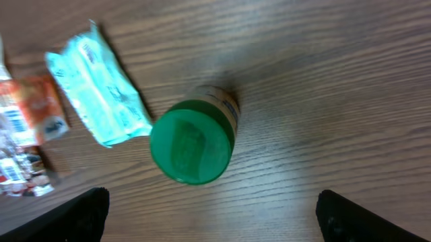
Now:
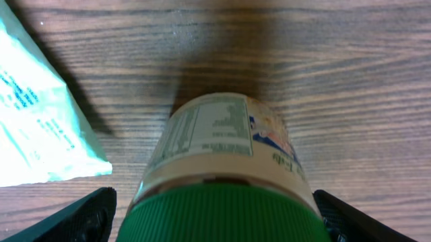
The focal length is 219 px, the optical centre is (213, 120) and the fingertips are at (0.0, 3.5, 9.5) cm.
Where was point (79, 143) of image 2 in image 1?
[143, 117]
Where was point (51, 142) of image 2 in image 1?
[131, 116]
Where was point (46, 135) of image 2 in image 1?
[129, 113]
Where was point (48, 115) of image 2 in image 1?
[130, 105]
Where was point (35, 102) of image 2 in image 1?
[126, 99]
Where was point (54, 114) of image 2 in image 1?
[133, 104]
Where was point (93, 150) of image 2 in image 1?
[148, 121]
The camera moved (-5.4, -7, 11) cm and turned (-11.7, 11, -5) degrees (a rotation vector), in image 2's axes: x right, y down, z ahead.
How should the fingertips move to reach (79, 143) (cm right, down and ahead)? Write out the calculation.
Same point in image 1: (143, 117)
Lens distortion: small
With the camera's turn undone = (143, 117) rotated by (11.7, -11, 5) degrees = (93, 60)
Shift in y = 60 − 143 = -83 px
Pixels from centre = 60 − 120 = -60 px
Depth = (focal length × move down − pixels from centre × move ahead) ÷ shift = (219 × (-7) − (-60) × 11) ÷ (-83) = (-1533 − (-660)) ÷ (-83) = -873 ÷ (-83) = 10.5 cm
Right of the camera = (x − centre x) × depth ÷ focal length = (79 − 213) × 10.5 ÷ 219 = -6.4 cm
Down from the camera = (y − centre y) × depth ÷ focal length = (143 − 120) × 10.5 ÷ 219 = 1.1 cm
Offset = (right, down, depth) − fingertips = (-6.4, 1.1, 10.5) − (0.0, 3.5, 9.5) = (-6.4, -2.4, 1.0) cm
Between the fingers? no
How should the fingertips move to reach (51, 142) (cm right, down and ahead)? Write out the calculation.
Same point in image 1: (131, 116)
Lens distortion: small
With the camera's turn undone = (131, 116) rotated by (11.7, -11, 5) degrees = (78, 57)
Shift in y = 57 − 142 = -85 px
Pixels from centre = 57 − 120 = -63 px
Depth = (focal length × move down − pixels from centre × move ahead) ÷ shift = (219 × (-7) − (-63) × 11) ÷ (-85) = (-1533 − (-693)) ÷ (-85) = -840 ÷ (-85) = 9.9 cm
Right of the camera = (x − centre x) × depth ÷ focal length = (51 − 213) × 9.9 ÷ 219 = -7.3 cm
Down from the camera = (y − centre y) × depth ÷ focal length = (142 − 120) × 9.9 ÷ 219 = 1.0 cm
Offset = (right, down, depth) − fingertips = (-7.3, 1.0, 9.9) − (0.0, 3.5, 9.5) = (-7.3, -2.5, 0.4) cm
Between the fingers? no
